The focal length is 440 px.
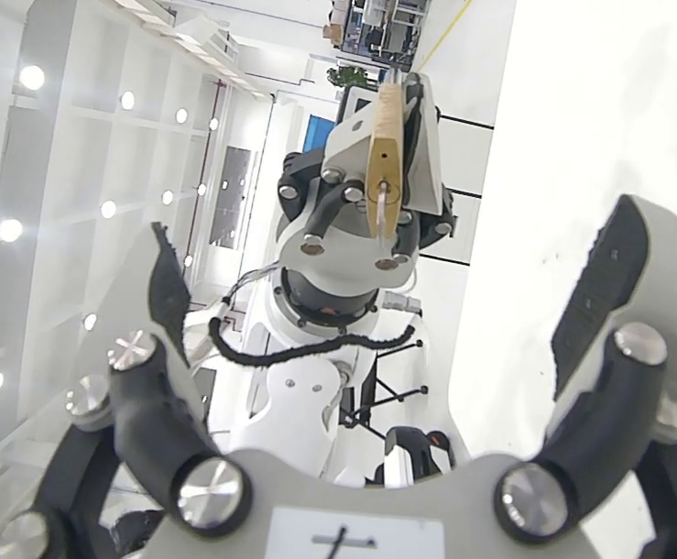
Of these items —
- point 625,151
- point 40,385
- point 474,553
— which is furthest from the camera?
point 40,385

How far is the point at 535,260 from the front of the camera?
0.397 metres

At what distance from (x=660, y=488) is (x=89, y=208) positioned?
5022 millimetres

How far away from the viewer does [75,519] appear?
73 millimetres

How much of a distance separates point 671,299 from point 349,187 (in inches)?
4.88

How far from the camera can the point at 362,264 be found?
226 millimetres

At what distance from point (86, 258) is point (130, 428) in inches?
200.87

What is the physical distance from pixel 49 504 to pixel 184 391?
0.025 m

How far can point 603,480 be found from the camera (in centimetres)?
6.5

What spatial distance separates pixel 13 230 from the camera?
3.507 metres

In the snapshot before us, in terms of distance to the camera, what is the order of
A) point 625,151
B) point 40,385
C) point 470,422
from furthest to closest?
point 40,385 → point 470,422 → point 625,151

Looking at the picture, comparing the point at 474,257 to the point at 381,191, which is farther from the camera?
the point at 474,257

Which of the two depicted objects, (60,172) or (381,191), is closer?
(381,191)

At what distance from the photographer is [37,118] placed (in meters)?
3.397

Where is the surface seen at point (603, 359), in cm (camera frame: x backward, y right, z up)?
(-7.2, 4.4, -1.3)

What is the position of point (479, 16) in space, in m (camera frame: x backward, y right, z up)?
(-3.012, 1.117, 2.025)

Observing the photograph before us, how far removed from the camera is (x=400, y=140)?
0.457 feet

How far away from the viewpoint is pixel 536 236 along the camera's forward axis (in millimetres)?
400

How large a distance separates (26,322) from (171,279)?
4645mm

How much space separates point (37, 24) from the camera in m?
3.113

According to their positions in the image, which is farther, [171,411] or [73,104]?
[73,104]

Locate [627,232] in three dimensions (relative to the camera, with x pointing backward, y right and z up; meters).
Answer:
(-0.085, 0.059, 0.009)

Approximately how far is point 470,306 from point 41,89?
4110mm
